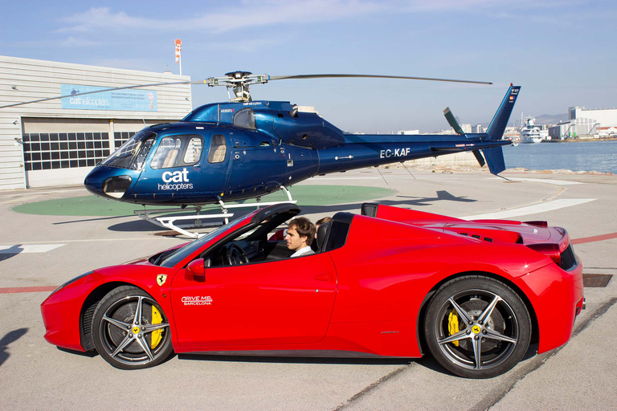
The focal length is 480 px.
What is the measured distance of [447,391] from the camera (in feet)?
10.9

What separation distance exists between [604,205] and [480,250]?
1127 centimetres

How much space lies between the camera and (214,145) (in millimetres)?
10398

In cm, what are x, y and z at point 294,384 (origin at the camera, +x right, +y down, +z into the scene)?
(-10, 130, 349)

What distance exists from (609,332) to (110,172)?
9020 millimetres

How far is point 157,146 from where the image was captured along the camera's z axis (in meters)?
9.95

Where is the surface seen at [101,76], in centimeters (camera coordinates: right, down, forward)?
(-1284, -800, 2988)

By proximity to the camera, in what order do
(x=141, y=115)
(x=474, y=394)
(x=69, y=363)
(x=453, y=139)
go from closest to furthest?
(x=474, y=394) < (x=69, y=363) < (x=453, y=139) < (x=141, y=115)

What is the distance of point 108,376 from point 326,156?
930 centimetres

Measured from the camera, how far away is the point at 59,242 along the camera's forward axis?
976cm

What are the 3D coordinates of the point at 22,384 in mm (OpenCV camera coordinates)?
(-2157, 1353, 3625)

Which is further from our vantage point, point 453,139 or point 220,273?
point 453,139

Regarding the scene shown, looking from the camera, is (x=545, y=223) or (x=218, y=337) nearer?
(x=218, y=337)

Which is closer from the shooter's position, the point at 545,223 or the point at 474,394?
the point at 474,394

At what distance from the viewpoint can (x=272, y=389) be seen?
3.43 meters

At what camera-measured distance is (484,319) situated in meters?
3.41

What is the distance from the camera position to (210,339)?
12.1ft

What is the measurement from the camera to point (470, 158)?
168 ft

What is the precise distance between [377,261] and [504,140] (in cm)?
1312

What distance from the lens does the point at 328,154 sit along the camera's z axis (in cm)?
1249

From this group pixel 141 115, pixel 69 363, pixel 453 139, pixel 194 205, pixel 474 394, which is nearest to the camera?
pixel 474 394

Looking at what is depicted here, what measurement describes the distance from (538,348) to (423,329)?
81cm

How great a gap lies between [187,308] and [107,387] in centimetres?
81
